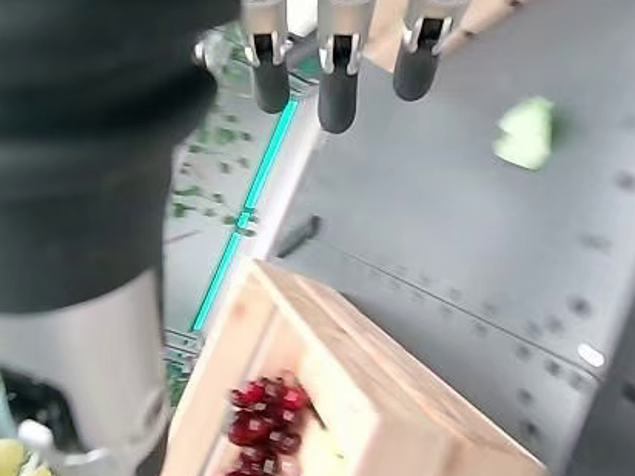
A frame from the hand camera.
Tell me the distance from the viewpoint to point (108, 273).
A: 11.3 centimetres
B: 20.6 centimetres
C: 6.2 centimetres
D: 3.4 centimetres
C
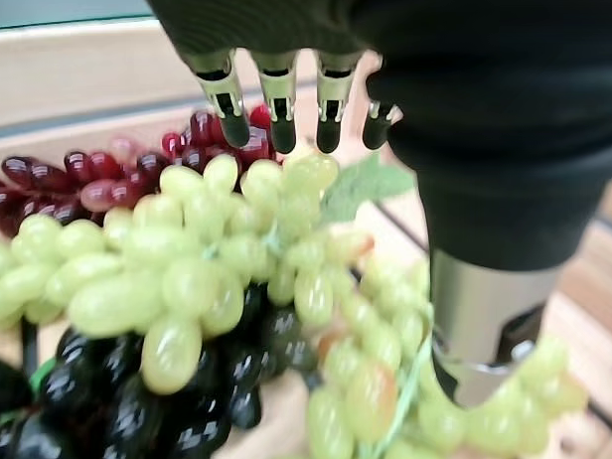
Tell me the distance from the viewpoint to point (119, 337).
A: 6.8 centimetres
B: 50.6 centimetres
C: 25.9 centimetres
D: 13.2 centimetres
D
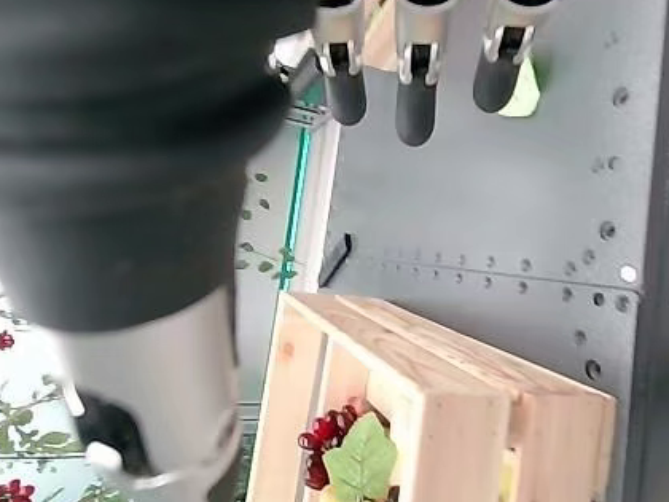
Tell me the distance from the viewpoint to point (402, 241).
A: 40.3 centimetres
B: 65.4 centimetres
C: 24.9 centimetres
B
